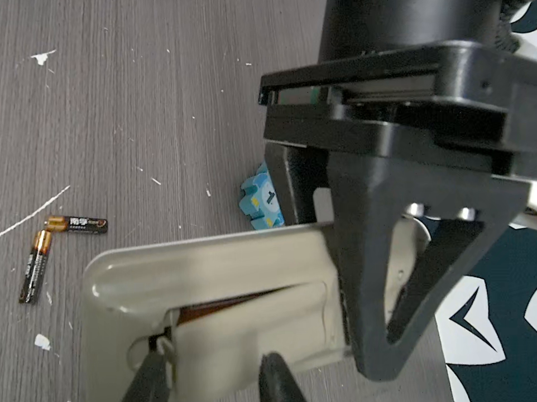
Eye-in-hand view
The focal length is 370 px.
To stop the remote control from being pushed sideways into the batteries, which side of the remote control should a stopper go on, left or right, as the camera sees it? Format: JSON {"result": "left"}
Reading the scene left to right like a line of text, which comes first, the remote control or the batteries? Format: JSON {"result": "the batteries"}
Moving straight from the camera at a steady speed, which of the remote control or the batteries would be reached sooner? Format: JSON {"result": "the remote control"}
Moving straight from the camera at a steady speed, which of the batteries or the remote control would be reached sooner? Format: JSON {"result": "the remote control"}
